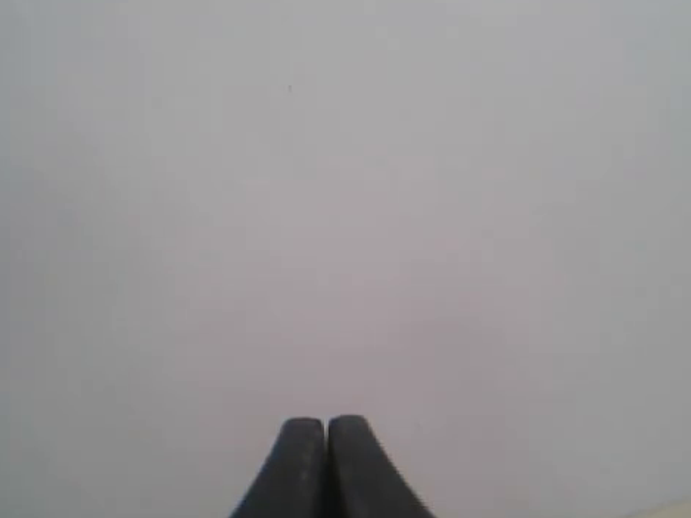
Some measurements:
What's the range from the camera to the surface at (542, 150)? 55.5 centimeters
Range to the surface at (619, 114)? 55.5 centimeters
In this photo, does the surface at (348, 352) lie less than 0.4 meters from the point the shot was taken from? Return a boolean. false
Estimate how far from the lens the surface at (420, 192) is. 55.1 centimeters
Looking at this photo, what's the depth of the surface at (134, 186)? 53.0 centimeters
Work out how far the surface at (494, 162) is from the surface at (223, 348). 25.1 centimeters
